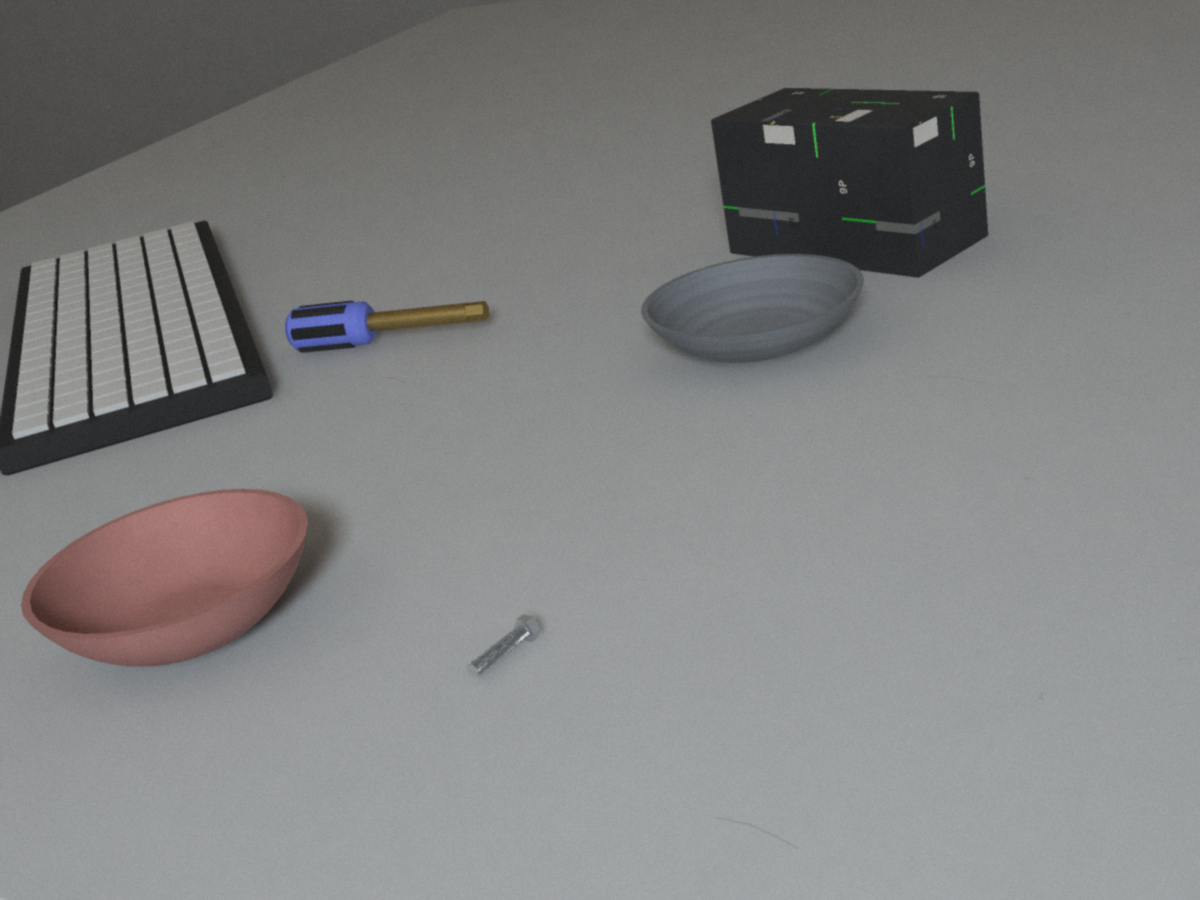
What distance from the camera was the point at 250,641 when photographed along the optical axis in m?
0.49

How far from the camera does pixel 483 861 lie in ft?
1.20

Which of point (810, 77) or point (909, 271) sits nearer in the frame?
point (909, 271)

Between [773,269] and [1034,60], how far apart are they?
1.570 feet

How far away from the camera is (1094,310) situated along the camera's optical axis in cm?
61.4

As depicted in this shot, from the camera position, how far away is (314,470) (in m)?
0.61

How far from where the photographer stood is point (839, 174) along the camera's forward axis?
0.69 metres

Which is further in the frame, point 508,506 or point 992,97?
point 992,97

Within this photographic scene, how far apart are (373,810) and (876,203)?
41.4 centimetres

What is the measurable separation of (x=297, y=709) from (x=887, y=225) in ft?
1.27

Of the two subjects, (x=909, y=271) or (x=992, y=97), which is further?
(x=992, y=97)

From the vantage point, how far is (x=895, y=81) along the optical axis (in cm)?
106.4

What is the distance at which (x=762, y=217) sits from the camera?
74.2 cm

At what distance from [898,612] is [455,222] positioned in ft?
1.86

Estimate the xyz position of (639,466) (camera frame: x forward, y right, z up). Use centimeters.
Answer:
(55.7, 1.6, -0.6)

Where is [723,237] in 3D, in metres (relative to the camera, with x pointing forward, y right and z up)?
(0.799, 0.070, 0.120)

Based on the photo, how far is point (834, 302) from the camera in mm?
649
